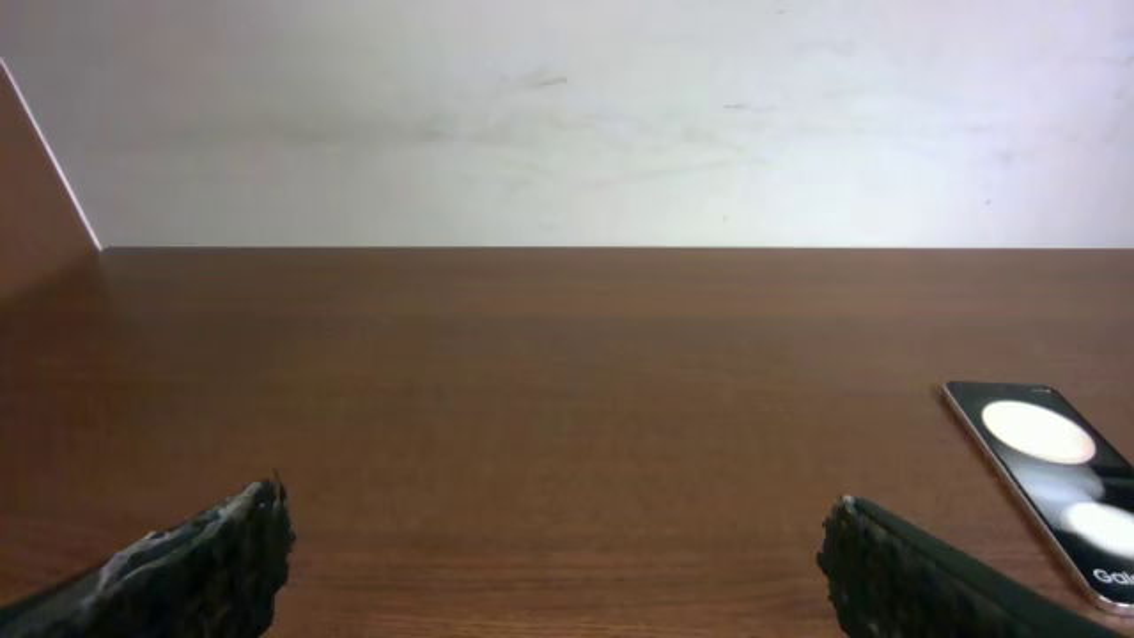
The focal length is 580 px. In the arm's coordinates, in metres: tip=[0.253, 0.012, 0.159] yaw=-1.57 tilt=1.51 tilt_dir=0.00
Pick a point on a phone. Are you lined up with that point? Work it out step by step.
Phone: at (1069, 475)
Going straight down, the gripper lands: below the image
Gap right in the image ~ 0.277 m
Gap up in the image ~ 0.172 m
Image right, in the arm's axes = (cos(yaw), sin(yaw)) = (cos(-1.57), sin(-1.57)) = (0.001, -1.000)
Image up, in the arm's axes = (-sin(yaw), cos(yaw)) = (1.000, 0.001)
Move = gap right * image right + gap up * image up = 0.277 * (0.001, -1.000) + 0.172 * (1.000, 0.001) = (0.172, -0.277) m
New position = tip + move = (0.253, 0.012) + (0.172, -0.277) = (0.425, -0.265) m
Length of the move = sqrt(0.172**2 + (-0.277)**2) = 0.326 m
Lined up (within 0.02 m)? 0.326 >= 0.02, so no
